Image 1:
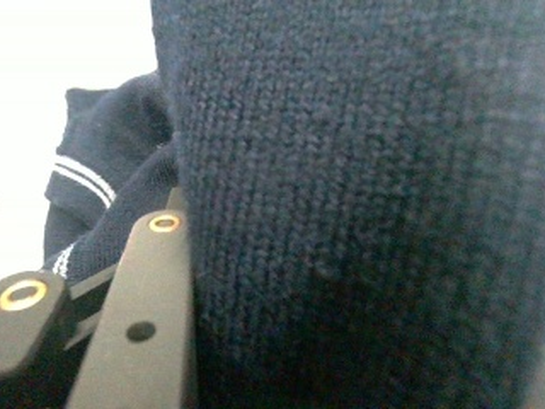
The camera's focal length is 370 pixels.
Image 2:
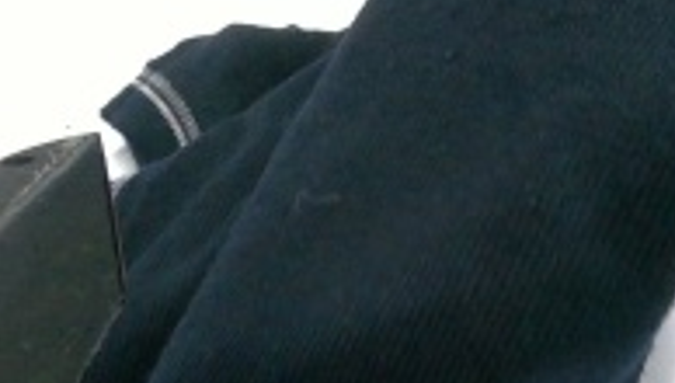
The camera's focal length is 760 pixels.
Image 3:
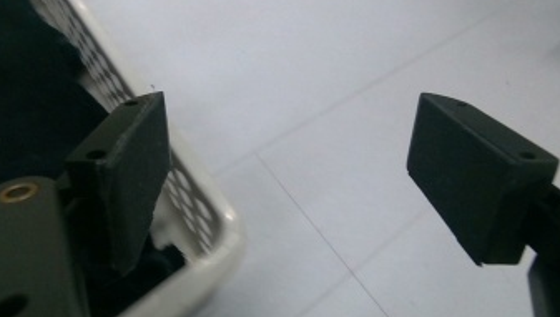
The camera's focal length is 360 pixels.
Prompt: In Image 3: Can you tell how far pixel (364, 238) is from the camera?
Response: The range from the camera to pixel (364, 238) is 21.1 cm.

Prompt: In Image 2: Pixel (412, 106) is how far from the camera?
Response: The distance between the camera and pixel (412, 106) comes out to 13.1 cm.

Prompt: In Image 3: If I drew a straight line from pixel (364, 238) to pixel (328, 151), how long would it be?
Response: The straight-line distance between pixel (364, 238) and pixel (328, 151) is 6.0 cm.

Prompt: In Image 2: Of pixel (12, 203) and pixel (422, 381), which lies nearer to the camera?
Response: Comparing how far pixel (12, 203) and pixel (422, 381) are from the camera, the nearer is pixel (12, 203).

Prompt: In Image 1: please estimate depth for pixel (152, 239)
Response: Pixel (152, 239) appears at a camera distance of 7.9 cm.

